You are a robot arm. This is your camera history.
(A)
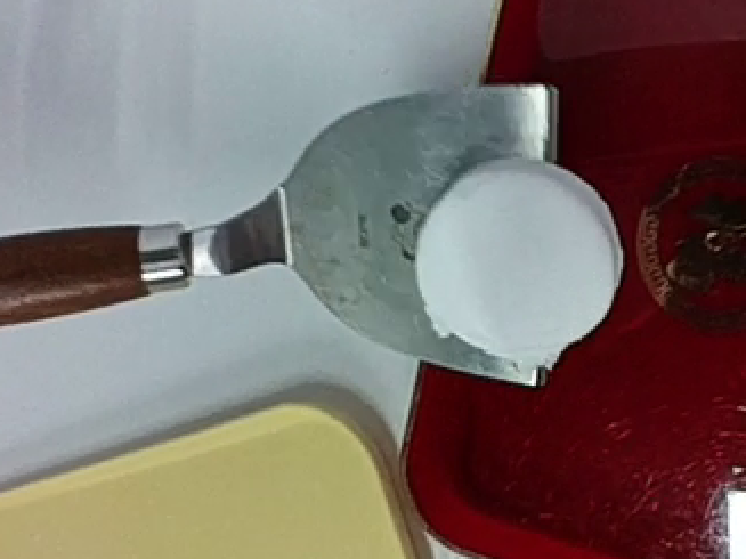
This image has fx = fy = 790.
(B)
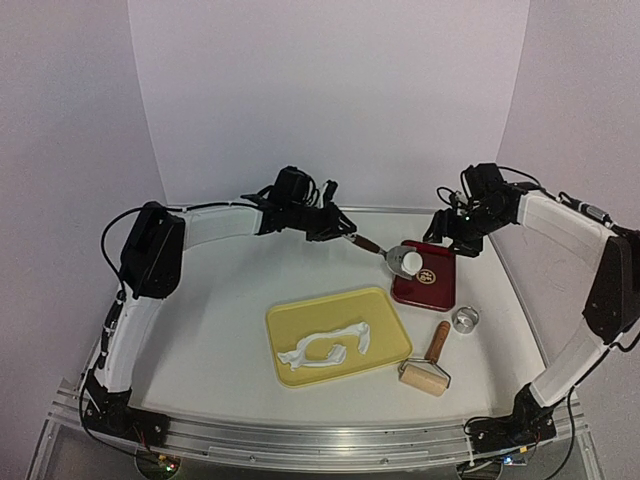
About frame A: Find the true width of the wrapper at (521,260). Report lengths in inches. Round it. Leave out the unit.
2

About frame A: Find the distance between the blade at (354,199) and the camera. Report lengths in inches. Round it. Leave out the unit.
8

